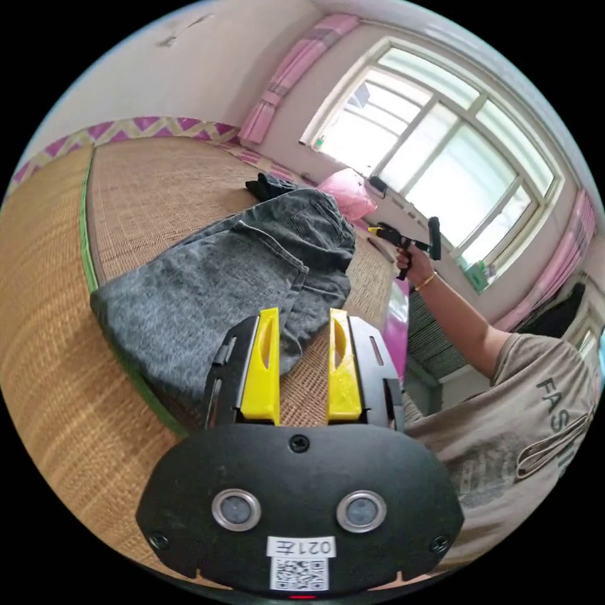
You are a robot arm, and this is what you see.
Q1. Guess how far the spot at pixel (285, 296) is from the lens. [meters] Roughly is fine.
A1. roughly 0.32 meters

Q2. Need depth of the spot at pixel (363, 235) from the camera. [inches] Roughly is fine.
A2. roughly 38 inches

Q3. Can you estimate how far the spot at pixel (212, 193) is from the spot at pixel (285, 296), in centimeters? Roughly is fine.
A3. roughly 46 centimeters

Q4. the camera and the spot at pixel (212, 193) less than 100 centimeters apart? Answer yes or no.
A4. yes

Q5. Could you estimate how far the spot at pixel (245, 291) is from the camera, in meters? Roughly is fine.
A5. roughly 0.28 meters

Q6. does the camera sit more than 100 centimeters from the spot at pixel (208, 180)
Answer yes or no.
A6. no

